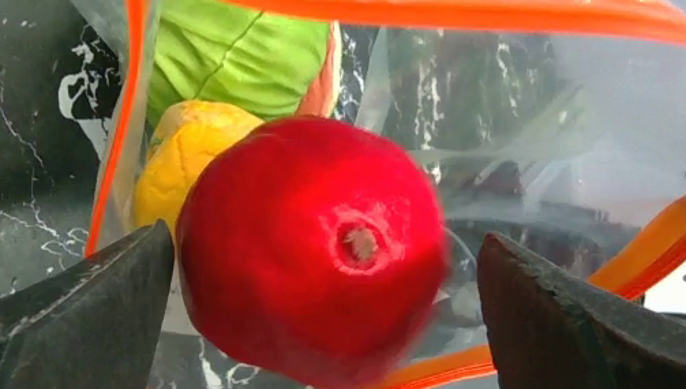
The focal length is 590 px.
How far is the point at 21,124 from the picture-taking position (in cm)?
25.2

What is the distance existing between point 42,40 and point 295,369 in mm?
203

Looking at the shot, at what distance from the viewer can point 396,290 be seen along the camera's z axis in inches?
4.93

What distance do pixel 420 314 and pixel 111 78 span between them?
0.696ft

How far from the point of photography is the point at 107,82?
27.9 centimetres

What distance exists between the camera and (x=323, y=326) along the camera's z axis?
0.124 meters

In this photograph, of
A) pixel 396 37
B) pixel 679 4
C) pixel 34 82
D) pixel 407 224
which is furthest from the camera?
pixel 679 4

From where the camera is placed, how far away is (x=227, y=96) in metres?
0.224

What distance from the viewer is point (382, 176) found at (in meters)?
0.129

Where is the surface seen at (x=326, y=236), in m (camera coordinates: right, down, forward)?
(-0.003, 0.008, 0.120)

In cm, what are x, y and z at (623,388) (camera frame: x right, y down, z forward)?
(3.6, 2.5, 7.6)

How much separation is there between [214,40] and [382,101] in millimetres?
237

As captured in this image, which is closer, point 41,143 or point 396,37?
point 41,143

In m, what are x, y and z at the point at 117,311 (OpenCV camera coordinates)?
(-0.044, 0.023, 0.115)

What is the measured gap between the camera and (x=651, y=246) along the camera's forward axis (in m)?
0.154

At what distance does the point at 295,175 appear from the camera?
0.408ft

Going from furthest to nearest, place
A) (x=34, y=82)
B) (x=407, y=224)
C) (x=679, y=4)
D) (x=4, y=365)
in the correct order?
(x=679, y=4) > (x=34, y=82) > (x=407, y=224) > (x=4, y=365)

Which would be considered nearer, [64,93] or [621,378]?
[621,378]

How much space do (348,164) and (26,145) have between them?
0.190m

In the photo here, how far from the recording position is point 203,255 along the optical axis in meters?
0.129

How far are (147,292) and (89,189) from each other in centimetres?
16.9

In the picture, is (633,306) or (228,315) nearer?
(633,306)

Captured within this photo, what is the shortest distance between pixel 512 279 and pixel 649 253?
5.8 centimetres
